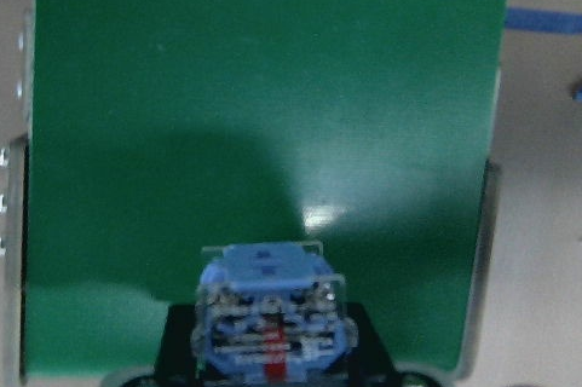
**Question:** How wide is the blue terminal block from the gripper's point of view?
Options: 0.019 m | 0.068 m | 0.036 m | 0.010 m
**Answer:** 0.036 m

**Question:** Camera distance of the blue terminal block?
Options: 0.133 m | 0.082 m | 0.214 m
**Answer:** 0.133 m

